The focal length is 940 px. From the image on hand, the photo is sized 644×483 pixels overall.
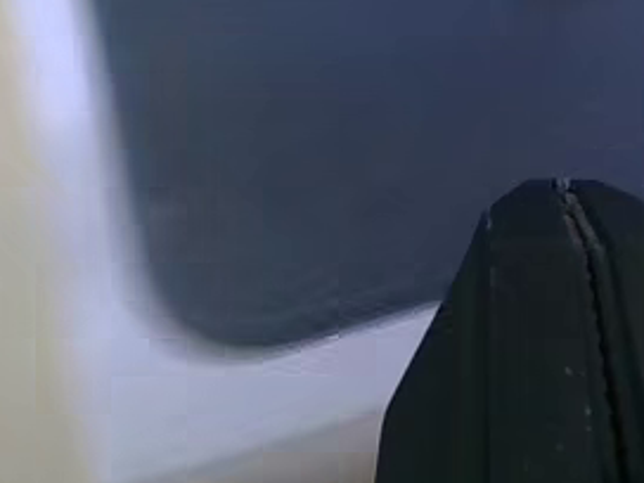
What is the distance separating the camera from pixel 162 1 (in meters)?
0.114

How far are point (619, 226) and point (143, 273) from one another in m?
0.052

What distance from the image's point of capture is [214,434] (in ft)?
0.329

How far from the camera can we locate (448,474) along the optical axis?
2.45 inches

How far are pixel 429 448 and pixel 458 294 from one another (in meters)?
0.014

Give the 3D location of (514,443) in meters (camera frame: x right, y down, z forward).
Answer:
(0.013, 0.013, 0.061)

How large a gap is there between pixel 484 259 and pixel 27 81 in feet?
0.224

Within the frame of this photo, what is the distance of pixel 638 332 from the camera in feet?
0.218

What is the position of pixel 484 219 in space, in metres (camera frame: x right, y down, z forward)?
(0.014, -0.002, 0.080)

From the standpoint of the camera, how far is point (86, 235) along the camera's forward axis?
0.354 feet

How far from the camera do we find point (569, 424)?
0.062 m

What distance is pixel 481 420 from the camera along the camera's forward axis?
6.3cm

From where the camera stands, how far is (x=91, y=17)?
116 mm

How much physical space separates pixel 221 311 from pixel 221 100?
0.081 feet

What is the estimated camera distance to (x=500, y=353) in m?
0.067

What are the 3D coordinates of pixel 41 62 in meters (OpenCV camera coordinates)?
(-0.033, -0.022, 0.117)

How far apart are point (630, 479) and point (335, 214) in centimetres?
5.1
